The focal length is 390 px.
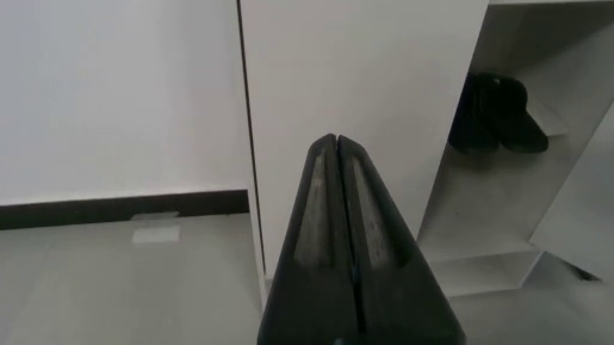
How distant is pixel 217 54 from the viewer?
0.673 metres

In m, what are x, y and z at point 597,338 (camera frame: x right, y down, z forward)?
(0.565, 0.322, 0.760)

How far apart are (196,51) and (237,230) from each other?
40.3cm

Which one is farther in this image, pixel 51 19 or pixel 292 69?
pixel 51 19

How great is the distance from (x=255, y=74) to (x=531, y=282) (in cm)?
75.5

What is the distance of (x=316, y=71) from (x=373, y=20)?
0.082 meters

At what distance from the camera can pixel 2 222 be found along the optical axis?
834 millimetres

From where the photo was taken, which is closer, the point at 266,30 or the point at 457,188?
the point at 266,30

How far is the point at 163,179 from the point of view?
0.833 m

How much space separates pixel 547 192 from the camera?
2.172 ft

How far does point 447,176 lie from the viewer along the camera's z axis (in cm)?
84.2

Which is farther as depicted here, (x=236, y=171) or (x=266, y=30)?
(x=236, y=171)

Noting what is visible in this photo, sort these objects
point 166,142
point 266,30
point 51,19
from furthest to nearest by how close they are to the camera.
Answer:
point 166,142, point 51,19, point 266,30

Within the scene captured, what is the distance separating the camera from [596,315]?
792 millimetres

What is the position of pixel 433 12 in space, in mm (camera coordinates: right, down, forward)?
(134, -170, 409)

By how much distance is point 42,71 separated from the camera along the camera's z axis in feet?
2.131

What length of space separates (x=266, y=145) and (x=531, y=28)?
54.3cm

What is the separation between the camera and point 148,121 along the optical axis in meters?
0.739

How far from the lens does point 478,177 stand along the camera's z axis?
83.9 centimetres

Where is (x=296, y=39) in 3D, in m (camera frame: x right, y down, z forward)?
(-0.012, -0.143, 0.416)

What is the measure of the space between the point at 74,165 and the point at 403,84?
673 mm

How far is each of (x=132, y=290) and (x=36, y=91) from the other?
1.337ft

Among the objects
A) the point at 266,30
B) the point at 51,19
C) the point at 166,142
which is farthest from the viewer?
the point at 166,142
